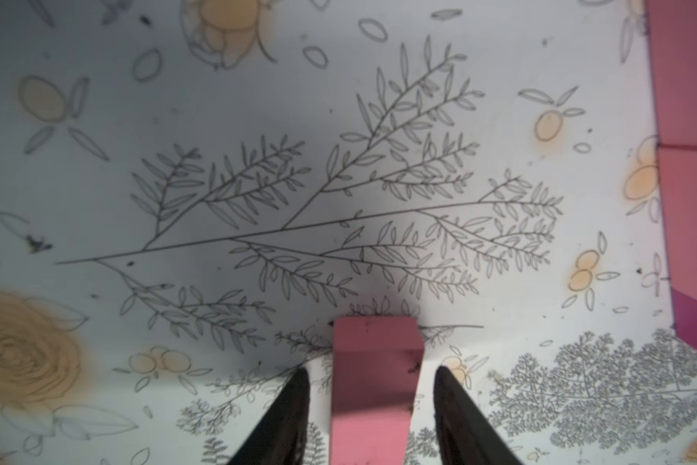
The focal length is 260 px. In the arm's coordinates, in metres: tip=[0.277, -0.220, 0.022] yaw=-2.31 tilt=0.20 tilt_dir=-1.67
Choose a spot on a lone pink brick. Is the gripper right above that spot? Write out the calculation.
Lone pink brick: at (373, 402)
Where the gripper would land: (368, 378)
Error right in the picture ≈ 0.000 m
Error up in the picture ≈ 0.000 m
Picture right, in the arm's axes = (cos(yaw), sin(yaw)) = (cos(-2.31), sin(-2.31)) = (-0.674, -0.739)
Picture up, in the arm's axes = (-sin(yaw), cos(yaw)) = (0.739, -0.674)
Move = error right · picture right + error up · picture up = 0.000 · (-0.674, -0.739) + 0.000 · (0.739, -0.674) = (0.000, 0.000) m
Goal = tip + move = (0.277, -0.220) + (0.000, 0.000) = (0.277, -0.220) m
Distance to move = √(0.000² + 0.000²) = 0.000 m
Lined up (within 0.02 m)? 0.000 < 0.02, so yes
